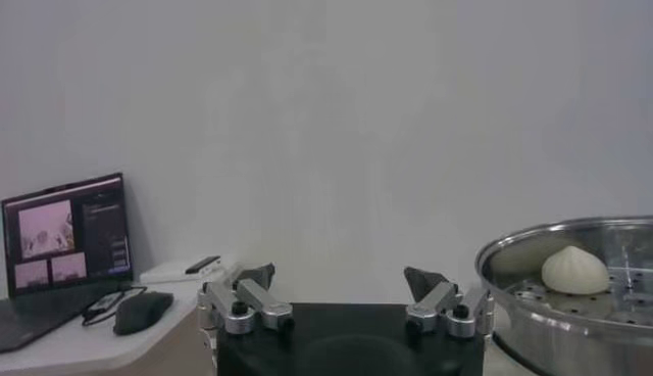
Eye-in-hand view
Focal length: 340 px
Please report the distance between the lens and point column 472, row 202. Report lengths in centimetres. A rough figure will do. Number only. 65
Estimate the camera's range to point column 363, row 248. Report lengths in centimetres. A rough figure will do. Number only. 71
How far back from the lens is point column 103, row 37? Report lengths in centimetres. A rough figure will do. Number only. 78
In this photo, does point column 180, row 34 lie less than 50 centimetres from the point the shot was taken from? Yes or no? No.
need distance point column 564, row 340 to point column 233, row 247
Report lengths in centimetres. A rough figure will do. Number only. 65
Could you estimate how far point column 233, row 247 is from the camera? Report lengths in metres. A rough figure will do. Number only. 0.77
